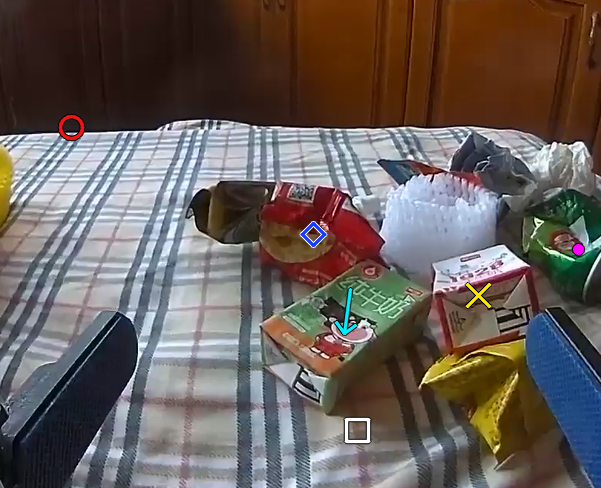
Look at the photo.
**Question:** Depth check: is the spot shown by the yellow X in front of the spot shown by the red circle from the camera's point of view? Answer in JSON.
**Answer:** {"result": true}

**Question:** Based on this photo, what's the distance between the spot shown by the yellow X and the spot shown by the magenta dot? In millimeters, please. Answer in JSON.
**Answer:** {"result_mm": 130}

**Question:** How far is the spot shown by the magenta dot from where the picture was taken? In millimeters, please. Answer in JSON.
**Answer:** {"result_mm": 282}

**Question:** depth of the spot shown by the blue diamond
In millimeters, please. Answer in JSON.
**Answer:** {"result_mm": 285}

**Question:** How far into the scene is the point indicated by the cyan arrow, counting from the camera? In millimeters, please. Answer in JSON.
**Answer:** {"result_mm": 231}

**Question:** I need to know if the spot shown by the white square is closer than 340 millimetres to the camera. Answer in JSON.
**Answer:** {"result": true}

